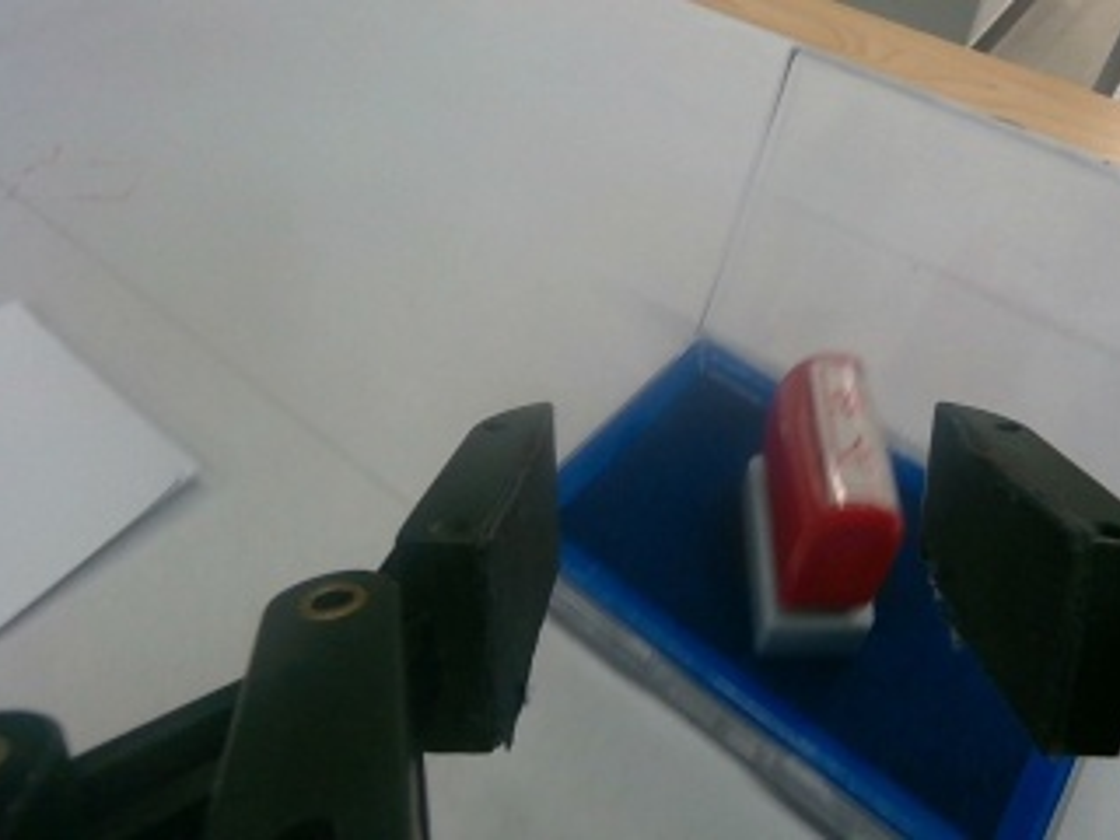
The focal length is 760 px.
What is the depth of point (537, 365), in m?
0.240
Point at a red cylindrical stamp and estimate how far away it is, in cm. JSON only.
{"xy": [827, 463], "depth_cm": 14.3}
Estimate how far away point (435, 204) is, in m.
0.288
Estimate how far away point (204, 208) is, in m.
0.281
